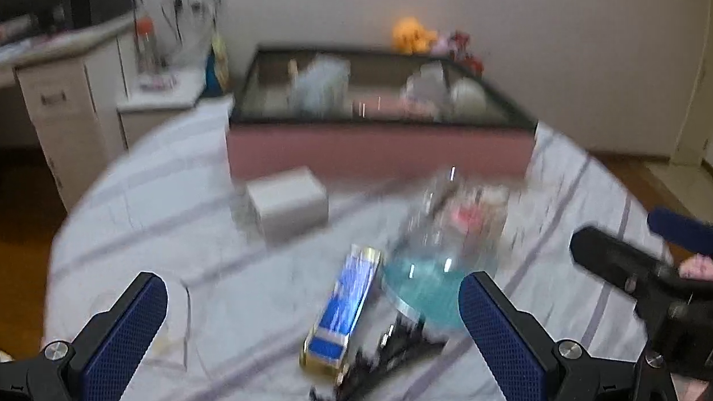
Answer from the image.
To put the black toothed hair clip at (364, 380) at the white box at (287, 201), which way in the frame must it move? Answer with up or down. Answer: up
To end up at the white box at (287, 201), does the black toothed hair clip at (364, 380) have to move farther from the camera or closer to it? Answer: farther
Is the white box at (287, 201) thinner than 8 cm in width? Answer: yes
